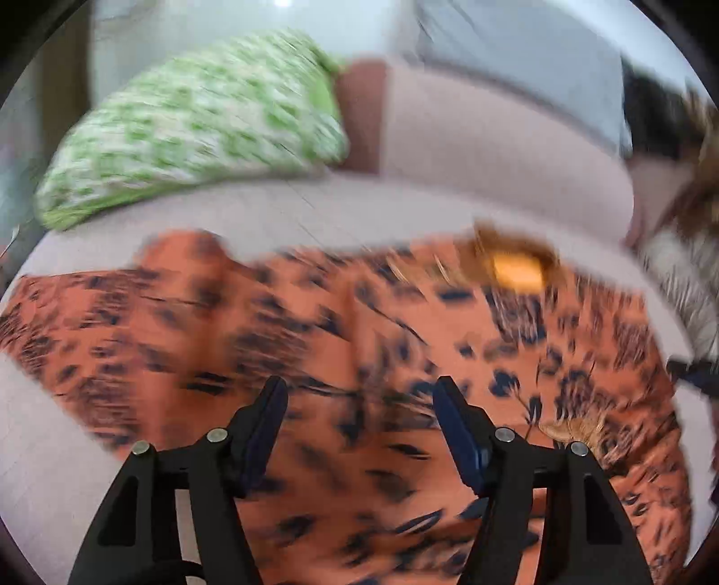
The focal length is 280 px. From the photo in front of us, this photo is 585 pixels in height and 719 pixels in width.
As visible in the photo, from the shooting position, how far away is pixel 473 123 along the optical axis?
38.7 centimetres

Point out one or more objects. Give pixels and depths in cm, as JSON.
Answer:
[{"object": "orange dark-flowered cloth garment", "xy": [342, 360], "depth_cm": 17.9}]

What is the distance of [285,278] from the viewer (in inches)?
8.54

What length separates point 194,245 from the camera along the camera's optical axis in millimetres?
181

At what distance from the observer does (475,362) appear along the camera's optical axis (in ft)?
0.626

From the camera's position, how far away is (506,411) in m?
0.164

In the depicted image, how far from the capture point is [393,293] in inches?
8.94

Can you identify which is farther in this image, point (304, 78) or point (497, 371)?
point (304, 78)

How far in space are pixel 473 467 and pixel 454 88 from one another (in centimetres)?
58.0

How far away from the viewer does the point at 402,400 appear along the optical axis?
6.49 inches

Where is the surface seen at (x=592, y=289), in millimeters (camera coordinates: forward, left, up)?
(281, -318, 29)

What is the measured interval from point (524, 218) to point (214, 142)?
0.524 metres

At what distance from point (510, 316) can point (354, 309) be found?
0.140 meters

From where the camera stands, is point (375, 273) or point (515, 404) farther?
point (375, 273)

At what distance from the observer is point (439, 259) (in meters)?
0.261

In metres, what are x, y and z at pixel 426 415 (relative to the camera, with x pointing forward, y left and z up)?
(0.158, -0.041, -0.065)

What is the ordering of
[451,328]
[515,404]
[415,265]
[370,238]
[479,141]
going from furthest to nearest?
1. [479,141]
2. [370,238]
3. [415,265]
4. [451,328]
5. [515,404]

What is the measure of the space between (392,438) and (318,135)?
0.365m
